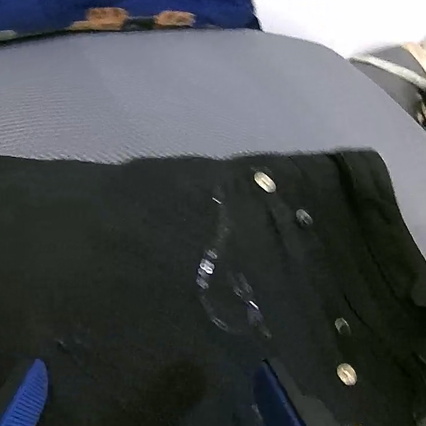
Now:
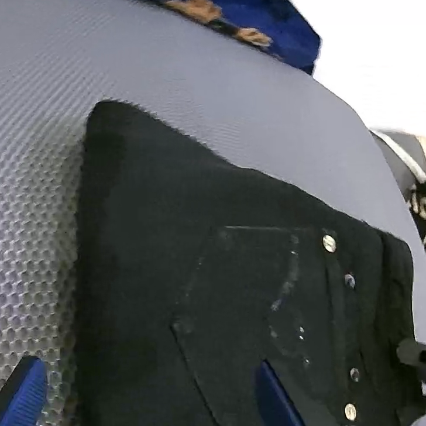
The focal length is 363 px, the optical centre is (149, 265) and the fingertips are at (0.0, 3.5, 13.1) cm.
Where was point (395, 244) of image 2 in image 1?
[355, 160]
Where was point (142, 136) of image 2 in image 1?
[11, 181]
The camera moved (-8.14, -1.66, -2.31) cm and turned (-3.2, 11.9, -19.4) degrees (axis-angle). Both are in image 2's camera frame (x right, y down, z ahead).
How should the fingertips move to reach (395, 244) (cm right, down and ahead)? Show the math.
In image 1: (355, 160)
Lens distortion: too large to triangulate
Estimated depth: about 23.7 cm
Right of the camera: about 19.3 cm
Down from the camera: about -1.7 cm
From the fingertips = (right, down, depth) - fingertips = (19.3, -1.7, 23.7) - (0.0, 3.5, 13.1) = (19.3, -5.2, 10.6) cm
Between the fingers? no
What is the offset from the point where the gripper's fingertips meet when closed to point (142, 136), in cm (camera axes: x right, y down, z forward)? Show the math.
In image 1: (11, 181)
Lens distortion: noticeable, but triangulation still works here
Corrected for the turn = (11, 181) rotated by (3.2, -11.9, 19.4) degrees = (-41, 90)
Shift in x = -41 - 142 = -183 px
Pixels from centre = -41 - 149 = -190 px
Depth = (focal length * move right - pixels from centre * move ahead) / shift = (363 * (-8.14) - (-190) * (-2.31)) / (-183) = (-2954.82 - 438.9) / (-183) = -3393.72 / (-183) = 18.5 cm
Right of the camera: about -0.4 cm
Down from the camera: about -6.9 cm
From the fingertips = (right, down, depth) - fingertips = (-0.4, -6.9, 18.5) - (0.0, 3.5, 13.1) = (-0.4, -10.4, 5.4) cm
Between the fingers? no
